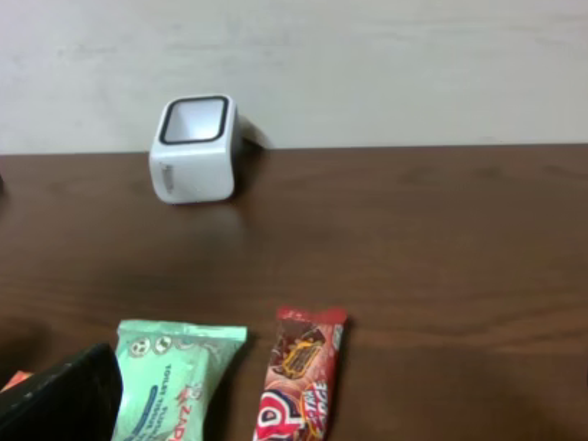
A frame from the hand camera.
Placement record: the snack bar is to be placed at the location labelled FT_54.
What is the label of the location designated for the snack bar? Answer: FT_54
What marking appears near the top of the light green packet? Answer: Black and white soccer balls
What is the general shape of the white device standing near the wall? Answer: Roughly cube-shaped
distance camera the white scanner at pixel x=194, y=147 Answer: ~49.2 cm
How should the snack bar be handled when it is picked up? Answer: It should be gripped gently so that its contents are not crushed.
